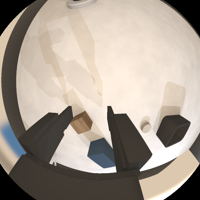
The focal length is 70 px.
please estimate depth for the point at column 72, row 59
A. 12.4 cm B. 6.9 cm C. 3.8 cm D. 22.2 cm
A
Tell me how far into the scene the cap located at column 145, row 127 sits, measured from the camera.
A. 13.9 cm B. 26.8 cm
A
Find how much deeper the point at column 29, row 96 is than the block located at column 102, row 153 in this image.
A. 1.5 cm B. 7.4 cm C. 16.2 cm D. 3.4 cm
D
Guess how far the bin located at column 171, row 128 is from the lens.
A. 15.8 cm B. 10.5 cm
B
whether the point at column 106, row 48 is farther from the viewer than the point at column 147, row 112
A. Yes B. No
B
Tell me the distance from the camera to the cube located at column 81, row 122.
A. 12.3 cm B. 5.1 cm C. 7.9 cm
A
